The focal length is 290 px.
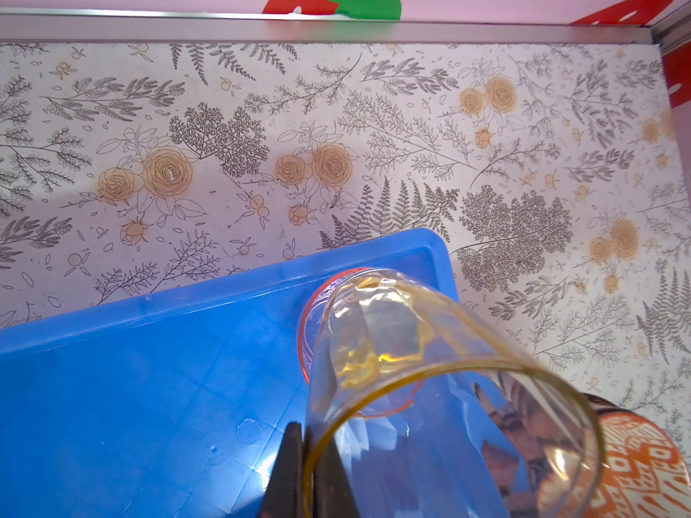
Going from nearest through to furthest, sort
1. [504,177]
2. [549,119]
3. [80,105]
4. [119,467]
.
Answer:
[119,467], [80,105], [504,177], [549,119]

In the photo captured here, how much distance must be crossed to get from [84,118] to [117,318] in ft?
0.625

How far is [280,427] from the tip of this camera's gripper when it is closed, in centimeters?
17.4

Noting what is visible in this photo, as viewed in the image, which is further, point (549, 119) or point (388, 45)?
point (549, 119)

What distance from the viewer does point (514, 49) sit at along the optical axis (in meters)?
0.368

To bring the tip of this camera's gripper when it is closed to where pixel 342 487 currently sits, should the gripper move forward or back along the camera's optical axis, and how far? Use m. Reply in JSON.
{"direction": "back", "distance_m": 0.027}

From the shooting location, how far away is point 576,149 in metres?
0.384

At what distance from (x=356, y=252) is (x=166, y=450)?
0.690 ft

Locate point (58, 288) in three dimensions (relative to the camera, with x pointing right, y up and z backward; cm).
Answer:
(-22.7, -2.1, -20.0)

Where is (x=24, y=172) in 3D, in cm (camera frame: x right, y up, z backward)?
(-25.3, 6.4, -20.0)

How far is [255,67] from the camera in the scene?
10.59 inches

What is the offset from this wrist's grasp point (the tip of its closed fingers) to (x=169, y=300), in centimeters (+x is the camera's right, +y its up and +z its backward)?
(-8.0, 3.5, -5.0)

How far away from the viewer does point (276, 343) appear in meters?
0.244

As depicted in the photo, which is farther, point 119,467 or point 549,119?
point 549,119

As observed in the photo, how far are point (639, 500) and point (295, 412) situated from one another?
0.823ft

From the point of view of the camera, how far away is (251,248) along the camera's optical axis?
25.1cm

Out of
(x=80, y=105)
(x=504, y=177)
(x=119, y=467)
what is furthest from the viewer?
(x=504, y=177)

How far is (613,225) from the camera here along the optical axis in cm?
39.1

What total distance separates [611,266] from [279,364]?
15.77 inches

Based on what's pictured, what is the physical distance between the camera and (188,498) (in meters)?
0.210

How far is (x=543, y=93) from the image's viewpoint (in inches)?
14.83

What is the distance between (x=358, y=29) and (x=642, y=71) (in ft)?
1.232

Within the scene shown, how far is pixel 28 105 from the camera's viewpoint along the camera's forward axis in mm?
206

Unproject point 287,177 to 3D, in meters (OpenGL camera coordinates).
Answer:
(-0.056, 0.070, -0.269)

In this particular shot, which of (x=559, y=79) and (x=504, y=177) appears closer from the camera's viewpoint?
(x=504, y=177)

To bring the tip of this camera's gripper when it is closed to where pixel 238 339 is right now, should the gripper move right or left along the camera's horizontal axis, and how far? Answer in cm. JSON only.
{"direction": "left", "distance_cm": 7.9}

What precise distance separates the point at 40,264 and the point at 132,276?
0.067m
